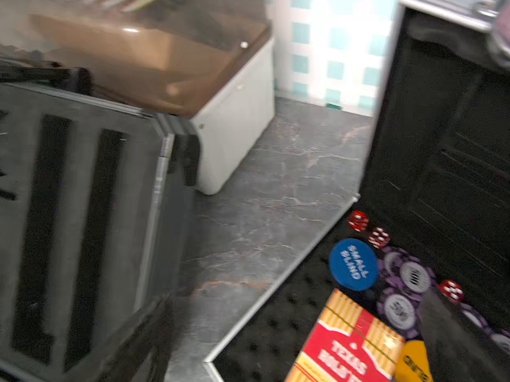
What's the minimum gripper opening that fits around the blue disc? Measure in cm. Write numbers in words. five centimetres
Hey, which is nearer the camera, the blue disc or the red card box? the red card box
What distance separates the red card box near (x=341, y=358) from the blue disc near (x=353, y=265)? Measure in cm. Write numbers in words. eight centimetres
